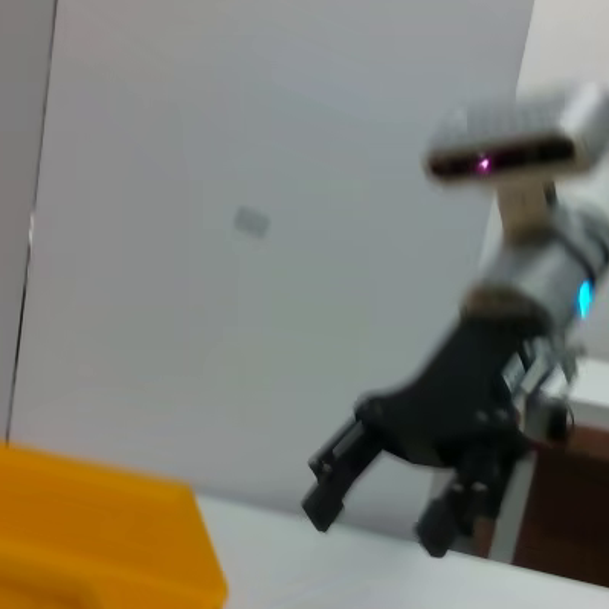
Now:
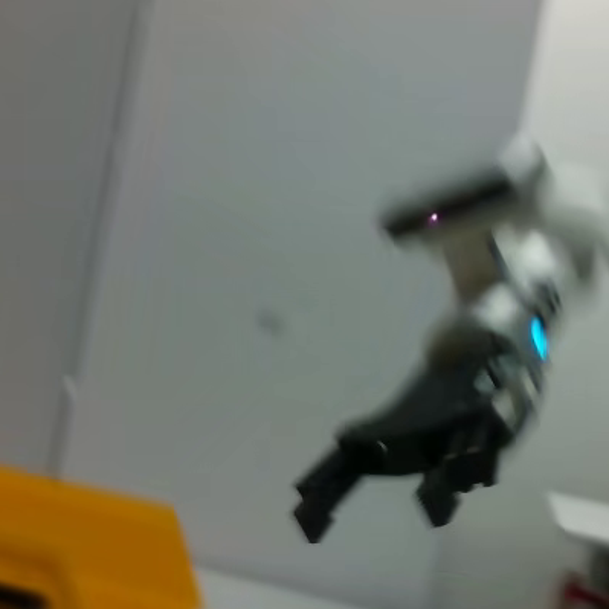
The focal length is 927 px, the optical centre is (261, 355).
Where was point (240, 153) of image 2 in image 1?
[216, 19]
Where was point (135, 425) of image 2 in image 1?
[104, 339]
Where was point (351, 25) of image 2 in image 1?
out of view
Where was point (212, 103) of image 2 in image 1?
out of view
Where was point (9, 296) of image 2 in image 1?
out of view
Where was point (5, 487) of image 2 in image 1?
out of view
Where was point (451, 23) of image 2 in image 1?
out of view
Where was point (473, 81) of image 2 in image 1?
out of view
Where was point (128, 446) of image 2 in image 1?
[98, 363]
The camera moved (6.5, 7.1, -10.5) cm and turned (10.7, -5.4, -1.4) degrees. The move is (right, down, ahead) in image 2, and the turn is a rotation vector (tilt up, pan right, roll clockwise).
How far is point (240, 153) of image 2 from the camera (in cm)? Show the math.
Match in image 1: (216, 19)
Lens distortion: small
With the camera's turn undone = (216, 19) rotated by (-10.7, 5.4, 1.4) degrees = (310, 205)
Parallax in x = 310 - 240 = 70 px
Pixels from centre = 310 - 261 = 49 px
Depth = (focal length * move right - pixels from centre * move ahead) / parallax = (927 * 6.5 - 49 * (-10.5)) / 70 = (6025.5 - (-514.5)) / 70 = 6540 / 70 = 93.4 cm
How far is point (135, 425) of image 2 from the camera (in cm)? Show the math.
Match in image 1: (104, 339)
Lens distortion: small
With the camera's turn undone = (104, 339) rotated by (-10.7, 5.4, 1.4) degrees = (190, 510)
Parallax in y = 510 - 425 = 85 px
Pixels from centre = 510 - 355 = 155 px
Depth = (focal length * move down - pixels from centre * move ahead) / parallax = (927 * 7.1 - 155 * (-10.5)) / 85 = (6581.7 - (-1627.5)) / 85 = 8209.2 / 85 = 96.6 cm
